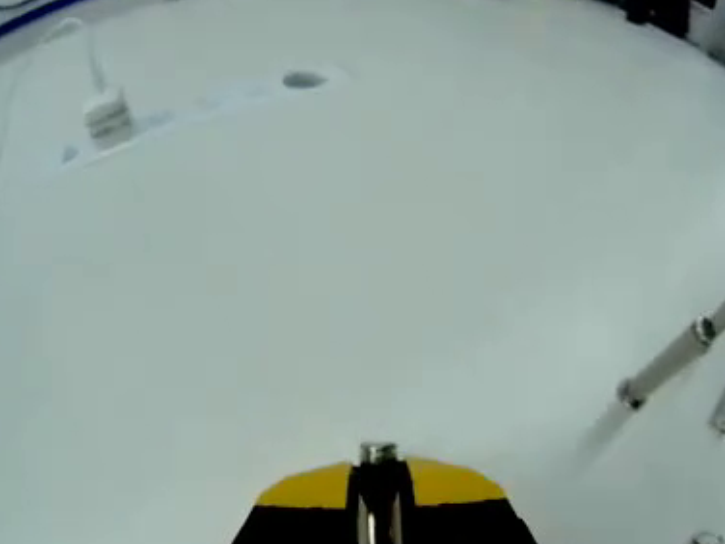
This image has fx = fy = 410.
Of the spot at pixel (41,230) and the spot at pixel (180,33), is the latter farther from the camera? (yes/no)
yes
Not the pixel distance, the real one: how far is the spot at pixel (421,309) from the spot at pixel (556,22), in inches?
Straight line: 30.3 in.
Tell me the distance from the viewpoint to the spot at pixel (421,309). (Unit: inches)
Somewhere near 7.3 in.
